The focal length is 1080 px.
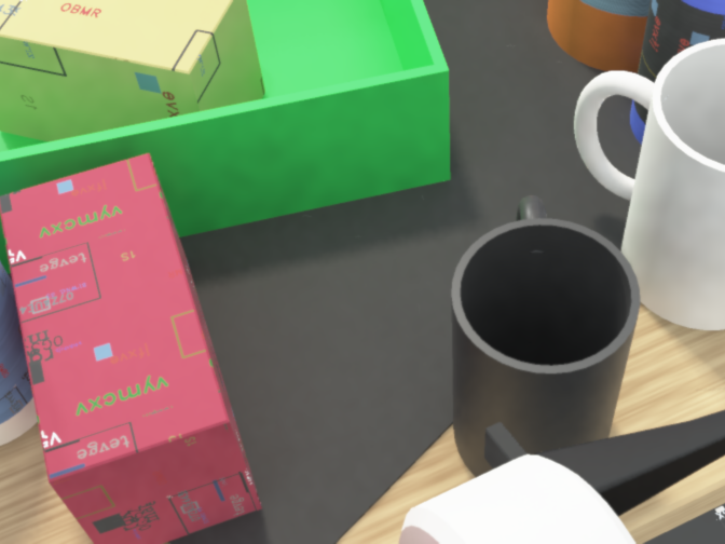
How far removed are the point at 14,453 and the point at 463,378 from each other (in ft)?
0.678

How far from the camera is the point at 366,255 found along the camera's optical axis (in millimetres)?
517

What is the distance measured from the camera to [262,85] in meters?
0.574

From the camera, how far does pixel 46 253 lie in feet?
1.418

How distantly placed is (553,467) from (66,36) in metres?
0.335

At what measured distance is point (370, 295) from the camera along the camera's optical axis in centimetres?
50.3

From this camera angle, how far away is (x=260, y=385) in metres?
0.479

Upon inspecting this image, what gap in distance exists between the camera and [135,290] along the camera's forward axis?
41.8 cm

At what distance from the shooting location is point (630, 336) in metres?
0.364

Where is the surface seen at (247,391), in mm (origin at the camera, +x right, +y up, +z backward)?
(-51, -53, -478)

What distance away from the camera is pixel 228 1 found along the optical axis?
51.3cm

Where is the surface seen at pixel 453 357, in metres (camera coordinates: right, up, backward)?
(0.034, -0.032, -0.401)

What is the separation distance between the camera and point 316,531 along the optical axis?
17.24 inches

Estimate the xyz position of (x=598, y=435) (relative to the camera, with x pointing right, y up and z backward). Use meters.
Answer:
(0.090, -0.063, -0.410)

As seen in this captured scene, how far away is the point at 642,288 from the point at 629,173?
0.254 feet
